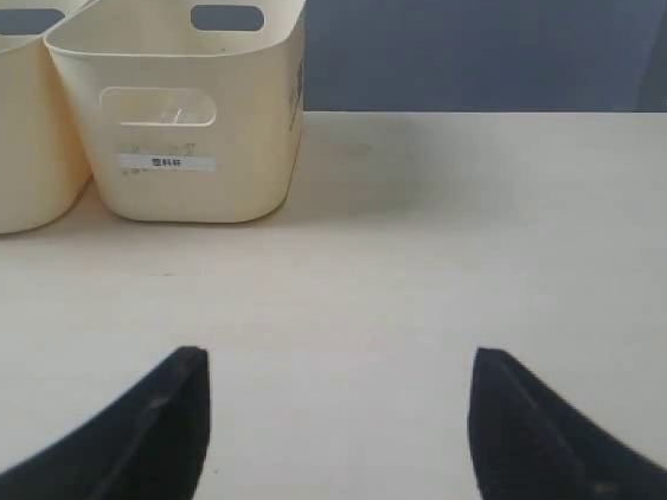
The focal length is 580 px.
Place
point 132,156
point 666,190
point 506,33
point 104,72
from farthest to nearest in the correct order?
point 506,33, point 666,190, point 132,156, point 104,72

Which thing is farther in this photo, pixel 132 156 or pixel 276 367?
pixel 132 156

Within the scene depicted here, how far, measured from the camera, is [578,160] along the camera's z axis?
0.561m

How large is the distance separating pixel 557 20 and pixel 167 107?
63.6 centimetres

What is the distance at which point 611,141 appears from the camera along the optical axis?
0.590 meters

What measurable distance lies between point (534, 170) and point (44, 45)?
0.421 meters

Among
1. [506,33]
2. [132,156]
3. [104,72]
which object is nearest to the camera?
[104,72]

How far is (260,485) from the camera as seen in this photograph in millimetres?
292

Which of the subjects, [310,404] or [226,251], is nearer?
[310,404]

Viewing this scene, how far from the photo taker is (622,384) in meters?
0.337

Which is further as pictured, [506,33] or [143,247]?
[506,33]

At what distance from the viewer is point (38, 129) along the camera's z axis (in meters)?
0.438

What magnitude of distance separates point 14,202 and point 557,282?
40.7 centimetres

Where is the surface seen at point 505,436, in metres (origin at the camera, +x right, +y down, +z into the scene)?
(0.029, 0.032, 0.100)

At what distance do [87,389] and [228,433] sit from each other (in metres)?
0.091

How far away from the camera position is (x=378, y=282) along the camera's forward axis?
1.363 feet

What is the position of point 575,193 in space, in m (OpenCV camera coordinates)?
(0.212, -0.050, 0.510)

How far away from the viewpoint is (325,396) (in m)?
0.334

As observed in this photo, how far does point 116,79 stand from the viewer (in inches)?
15.63

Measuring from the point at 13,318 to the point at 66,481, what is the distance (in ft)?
1.209

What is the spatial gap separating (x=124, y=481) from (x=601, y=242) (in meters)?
0.442

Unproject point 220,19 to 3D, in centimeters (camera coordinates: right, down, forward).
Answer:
(-13.3, -27.4, 69.2)

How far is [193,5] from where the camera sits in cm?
59.2
